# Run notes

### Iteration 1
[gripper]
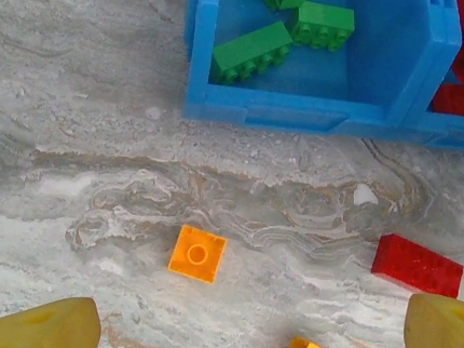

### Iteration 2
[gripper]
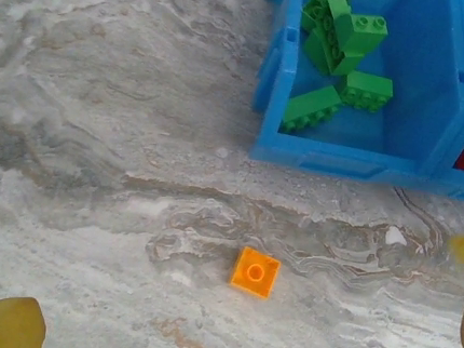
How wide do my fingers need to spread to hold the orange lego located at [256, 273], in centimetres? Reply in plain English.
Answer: For the orange lego located at [256, 273], the width is 3.5 centimetres.
